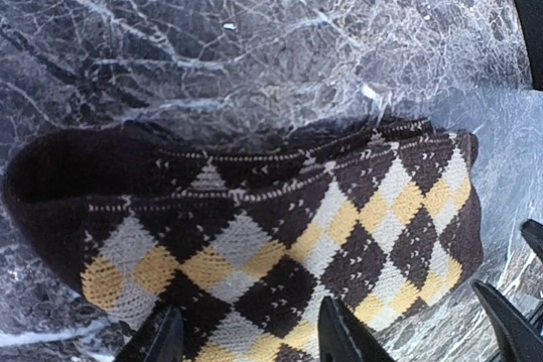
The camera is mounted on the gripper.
The distance from the camera to the tan sock near (x=271, y=234) is nine centimetres.
The in-plane displacement between the gripper axis and the tan sock near (x=271, y=234) amounts to one centimetre to the right and three centimetres up.
